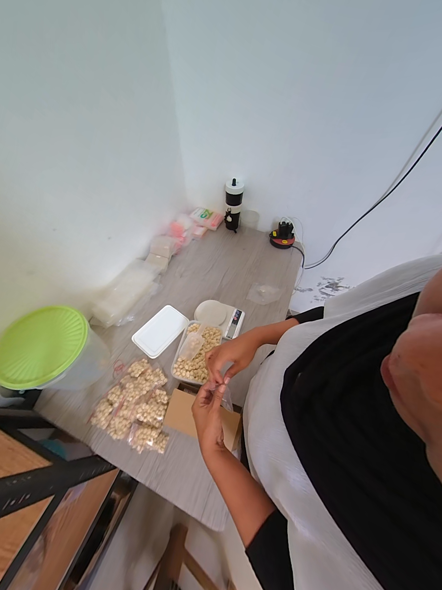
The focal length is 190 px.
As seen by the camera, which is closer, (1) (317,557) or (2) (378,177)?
(1) (317,557)

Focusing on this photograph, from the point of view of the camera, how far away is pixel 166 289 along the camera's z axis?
82.2 cm

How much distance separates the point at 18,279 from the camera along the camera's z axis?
54.2 centimetres

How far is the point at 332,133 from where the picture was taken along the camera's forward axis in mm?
572

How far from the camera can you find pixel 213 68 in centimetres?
53.7

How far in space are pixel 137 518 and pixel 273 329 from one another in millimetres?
1333

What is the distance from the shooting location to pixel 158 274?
0.842 meters

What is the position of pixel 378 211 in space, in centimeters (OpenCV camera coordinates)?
(63.9, -34.0, 78.6)

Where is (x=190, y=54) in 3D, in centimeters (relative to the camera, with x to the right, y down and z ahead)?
(-8.4, -67.4, 54.2)

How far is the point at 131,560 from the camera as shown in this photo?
3.010ft

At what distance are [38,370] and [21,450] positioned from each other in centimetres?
18.7

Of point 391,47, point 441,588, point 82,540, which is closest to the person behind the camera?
point 441,588

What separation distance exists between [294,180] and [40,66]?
3.154 feet

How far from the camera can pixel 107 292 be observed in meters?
0.734

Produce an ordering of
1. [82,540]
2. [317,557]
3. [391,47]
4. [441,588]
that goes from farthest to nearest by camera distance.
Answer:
1. [82,540]
2. [391,47]
3. [317,557]
4. [441,588]

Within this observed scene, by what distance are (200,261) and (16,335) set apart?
25.86 inches

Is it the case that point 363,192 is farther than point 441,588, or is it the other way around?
point 363,192

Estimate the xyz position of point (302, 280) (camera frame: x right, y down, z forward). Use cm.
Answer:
(52.6, -9.7, 125.3)

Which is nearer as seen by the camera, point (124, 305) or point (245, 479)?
point (245, 479)

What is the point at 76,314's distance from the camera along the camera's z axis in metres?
0.535

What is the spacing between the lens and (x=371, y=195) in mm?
903

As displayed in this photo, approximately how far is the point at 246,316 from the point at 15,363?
667mm

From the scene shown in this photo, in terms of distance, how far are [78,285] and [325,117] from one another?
89.2cm
